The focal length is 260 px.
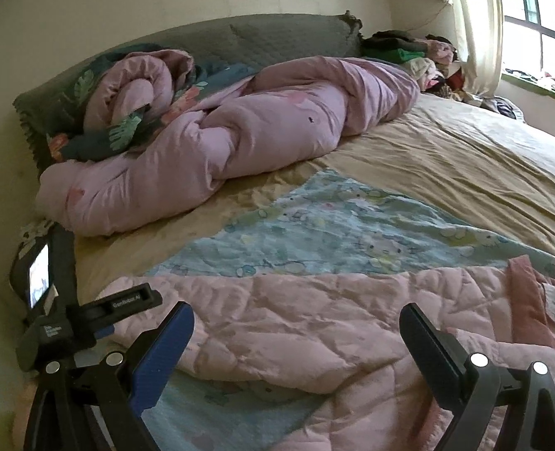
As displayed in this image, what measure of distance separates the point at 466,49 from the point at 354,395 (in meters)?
2.599

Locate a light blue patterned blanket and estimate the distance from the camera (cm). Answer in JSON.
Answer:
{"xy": [332, 228], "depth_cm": 47.4}

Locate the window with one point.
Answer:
[553, 21]

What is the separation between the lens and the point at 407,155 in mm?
639

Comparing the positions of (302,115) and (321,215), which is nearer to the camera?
(321,215)

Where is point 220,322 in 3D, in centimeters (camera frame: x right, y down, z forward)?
(-7.7, 12.8, 31.7)

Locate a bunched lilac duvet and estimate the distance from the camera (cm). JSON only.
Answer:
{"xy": [236, 137], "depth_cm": 59.2}

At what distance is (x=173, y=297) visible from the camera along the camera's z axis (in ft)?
1.172

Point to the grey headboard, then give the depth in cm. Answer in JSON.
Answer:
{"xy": [291, 37], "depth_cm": 119.8}

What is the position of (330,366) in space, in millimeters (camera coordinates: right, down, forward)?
(51, 141, 223)

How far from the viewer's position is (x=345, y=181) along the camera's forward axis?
577 millimetres

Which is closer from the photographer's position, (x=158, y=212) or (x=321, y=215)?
(x=321, y=215)

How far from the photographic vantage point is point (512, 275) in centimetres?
23.8

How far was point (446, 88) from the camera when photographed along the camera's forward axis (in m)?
1.339

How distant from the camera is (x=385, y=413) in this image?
0.183 m

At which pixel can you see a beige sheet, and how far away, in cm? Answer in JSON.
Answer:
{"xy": [486, 170], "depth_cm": 52.2}

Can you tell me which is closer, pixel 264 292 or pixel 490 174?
pixel 264 292

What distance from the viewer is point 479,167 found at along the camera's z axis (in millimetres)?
536

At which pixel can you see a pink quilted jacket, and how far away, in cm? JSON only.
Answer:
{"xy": [340, 328], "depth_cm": 26.4}

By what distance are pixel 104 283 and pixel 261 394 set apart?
0.442m

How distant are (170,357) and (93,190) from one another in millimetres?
606

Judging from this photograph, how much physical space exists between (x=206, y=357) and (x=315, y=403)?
0.139 m

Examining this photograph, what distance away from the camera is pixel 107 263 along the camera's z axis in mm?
522
